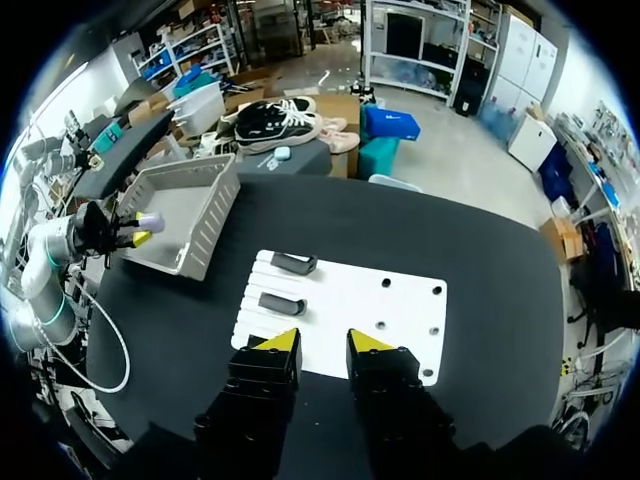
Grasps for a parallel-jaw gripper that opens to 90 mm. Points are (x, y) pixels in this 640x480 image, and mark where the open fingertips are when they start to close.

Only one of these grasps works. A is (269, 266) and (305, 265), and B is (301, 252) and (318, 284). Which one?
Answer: B

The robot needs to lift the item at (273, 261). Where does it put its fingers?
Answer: [[292, 281], [299, 255]]

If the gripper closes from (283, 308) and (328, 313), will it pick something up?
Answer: No

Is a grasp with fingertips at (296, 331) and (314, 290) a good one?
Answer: Yes

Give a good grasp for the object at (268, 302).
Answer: [[281, 321], [287, 292]]

